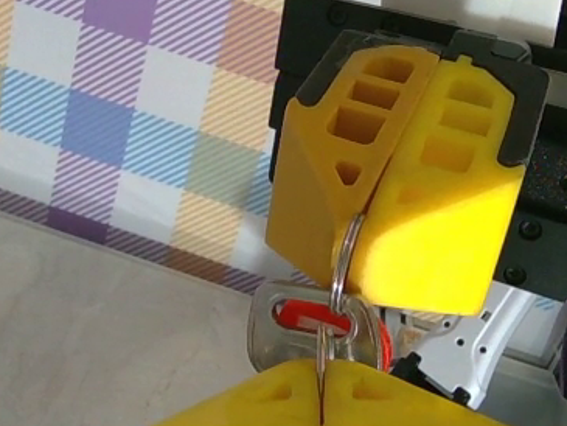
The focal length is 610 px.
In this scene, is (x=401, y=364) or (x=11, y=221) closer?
(x=401, y=364)

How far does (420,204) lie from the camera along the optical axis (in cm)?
10.5

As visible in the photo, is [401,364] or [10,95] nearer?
[401,364]

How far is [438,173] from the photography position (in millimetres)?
111

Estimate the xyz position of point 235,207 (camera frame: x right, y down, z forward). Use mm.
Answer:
(-64, -8, 826)

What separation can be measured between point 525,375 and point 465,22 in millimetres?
745

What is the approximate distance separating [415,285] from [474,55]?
0.211ft

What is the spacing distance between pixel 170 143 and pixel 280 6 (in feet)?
0.76

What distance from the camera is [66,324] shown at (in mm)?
657

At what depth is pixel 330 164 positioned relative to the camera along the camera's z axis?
114 mm

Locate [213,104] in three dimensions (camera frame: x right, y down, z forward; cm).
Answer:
(-8.8, -13.7, 77.2)

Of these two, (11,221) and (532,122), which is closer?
(532,122)

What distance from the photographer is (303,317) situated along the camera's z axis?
112 mm

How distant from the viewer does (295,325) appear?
4.42 inches

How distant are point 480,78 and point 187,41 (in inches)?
25.83

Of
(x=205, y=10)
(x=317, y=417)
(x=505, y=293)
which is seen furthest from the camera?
(x=205, y=10)

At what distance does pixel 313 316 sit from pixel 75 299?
0.63 meters

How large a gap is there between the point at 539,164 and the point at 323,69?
0.230 feet

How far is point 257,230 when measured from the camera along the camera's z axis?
83.6 cm

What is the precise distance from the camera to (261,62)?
29.16 inches

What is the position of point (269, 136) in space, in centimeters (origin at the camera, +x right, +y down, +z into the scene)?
(-1.7, -9.9, 77.8)

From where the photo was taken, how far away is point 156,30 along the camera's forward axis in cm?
74.4

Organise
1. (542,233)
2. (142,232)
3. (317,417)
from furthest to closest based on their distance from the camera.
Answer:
(142,232)
(542,233)
(317,417)
